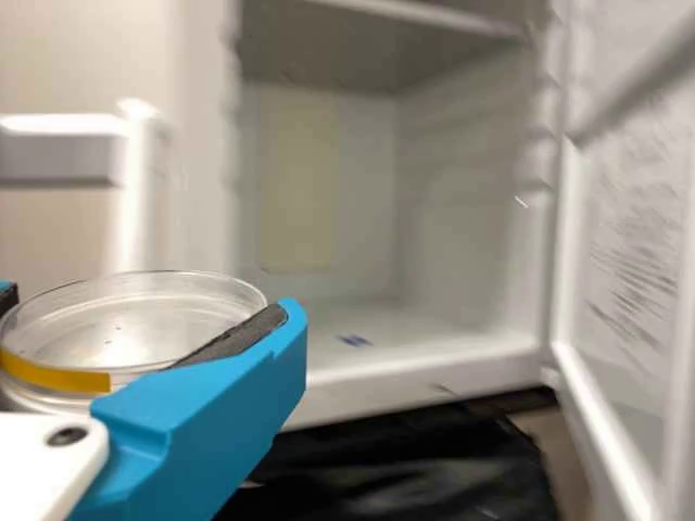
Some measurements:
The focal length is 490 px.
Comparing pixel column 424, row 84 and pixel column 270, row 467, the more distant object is pixel column 424, row 84.
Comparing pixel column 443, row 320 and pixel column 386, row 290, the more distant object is pixel column 386, row 290.
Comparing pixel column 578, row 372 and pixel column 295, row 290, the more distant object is pixel column 295, row 290.
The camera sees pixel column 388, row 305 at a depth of 60.4 cm.
